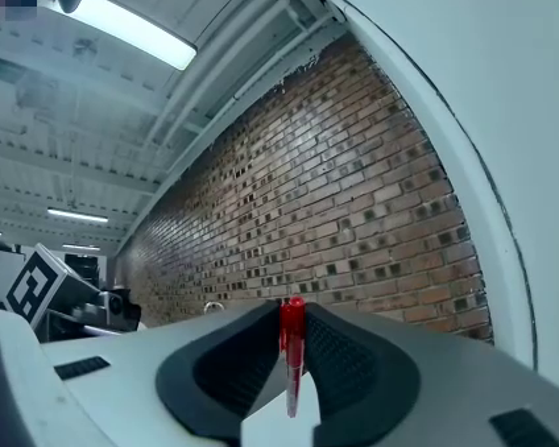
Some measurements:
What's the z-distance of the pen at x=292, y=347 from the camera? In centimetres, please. ~10.7 centimetres
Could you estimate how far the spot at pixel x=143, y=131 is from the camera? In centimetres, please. ~196.8 centimetres
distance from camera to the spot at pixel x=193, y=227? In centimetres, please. ~182.6 centimetres
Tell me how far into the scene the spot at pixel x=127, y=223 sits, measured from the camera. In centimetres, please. ~397.8 centimetres
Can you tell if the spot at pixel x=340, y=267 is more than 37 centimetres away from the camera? yes
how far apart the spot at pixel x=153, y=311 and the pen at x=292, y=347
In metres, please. ~3.195 metres
